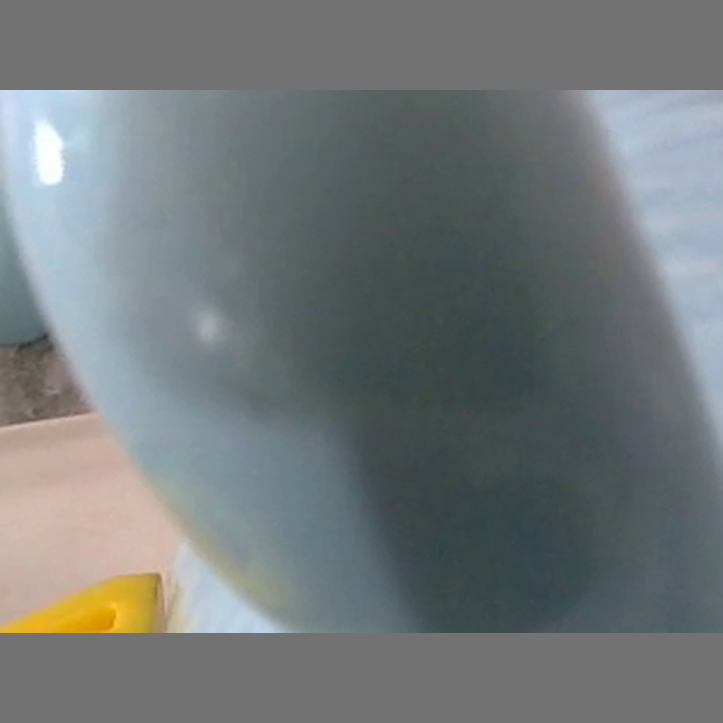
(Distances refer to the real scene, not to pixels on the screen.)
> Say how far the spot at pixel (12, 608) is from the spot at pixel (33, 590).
1.1 centimetres
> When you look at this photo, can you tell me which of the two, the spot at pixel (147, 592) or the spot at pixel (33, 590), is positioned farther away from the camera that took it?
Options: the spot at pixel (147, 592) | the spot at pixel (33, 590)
the spot at pixel (33, 590)
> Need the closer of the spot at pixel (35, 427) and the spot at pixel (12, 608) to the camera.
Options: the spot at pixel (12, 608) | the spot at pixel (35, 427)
the spot at pixel (12, 608)
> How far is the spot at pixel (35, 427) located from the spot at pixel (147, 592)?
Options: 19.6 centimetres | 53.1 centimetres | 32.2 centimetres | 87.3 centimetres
32.2 centimetres
